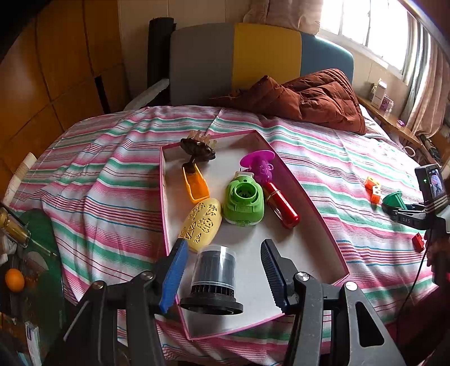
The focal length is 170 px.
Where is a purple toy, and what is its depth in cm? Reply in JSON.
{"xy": [256, 160], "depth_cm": 24.6}
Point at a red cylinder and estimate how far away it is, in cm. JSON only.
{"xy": [275, 200], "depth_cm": 22.0}
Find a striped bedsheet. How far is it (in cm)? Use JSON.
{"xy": [96, 182], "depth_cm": 26.0}
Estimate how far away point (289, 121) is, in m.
0.410
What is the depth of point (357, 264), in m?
0.172
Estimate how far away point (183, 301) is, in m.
0.122
